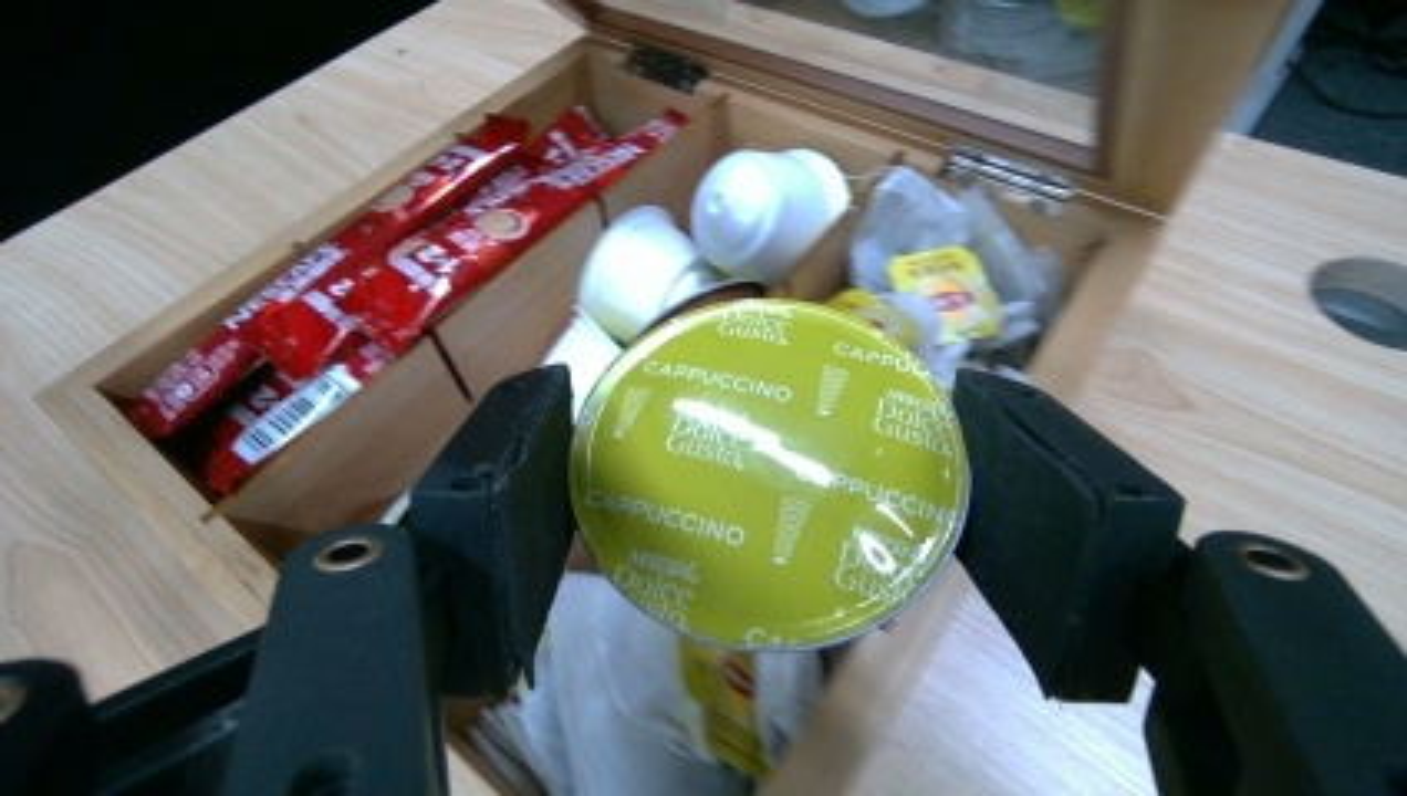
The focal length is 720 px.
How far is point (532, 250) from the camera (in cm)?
21.7
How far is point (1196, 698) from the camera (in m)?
0.065
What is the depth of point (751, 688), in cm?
14.3
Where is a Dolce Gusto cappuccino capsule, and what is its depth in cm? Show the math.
Position in the image: (768, 456)
Opposite edges: (572, 474), (967, 474)
Apparent size = 967 - 572 = 395 px
True size ≈ 4.7 cm
Depth = focal length · true size / apparent size = 720 · 4.7 / 395 = 8.6 cm
